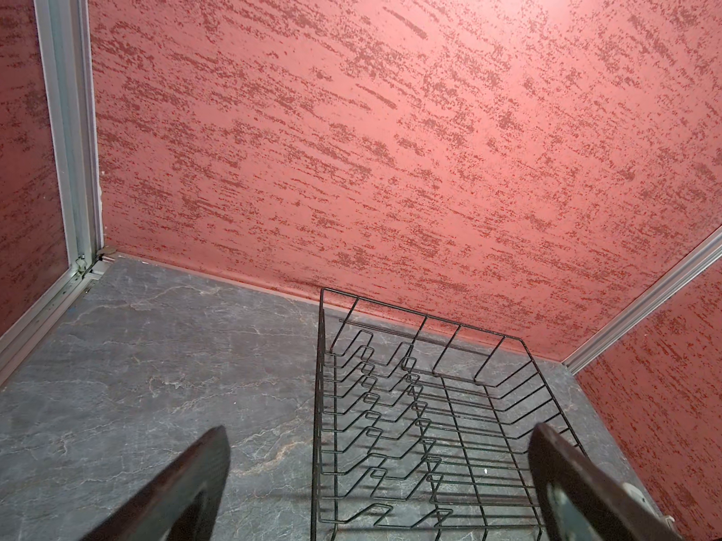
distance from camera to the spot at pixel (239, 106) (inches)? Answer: Around 17.2 in.
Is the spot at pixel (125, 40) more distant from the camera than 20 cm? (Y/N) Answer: Y.
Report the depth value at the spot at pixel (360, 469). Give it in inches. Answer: It's roughly 17.2 in from the lens.
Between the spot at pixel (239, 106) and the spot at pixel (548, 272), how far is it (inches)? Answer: About 26.8 in.
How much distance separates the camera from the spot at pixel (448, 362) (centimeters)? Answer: I'd say 67.3 cm.
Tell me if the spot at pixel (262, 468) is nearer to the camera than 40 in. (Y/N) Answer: Y.
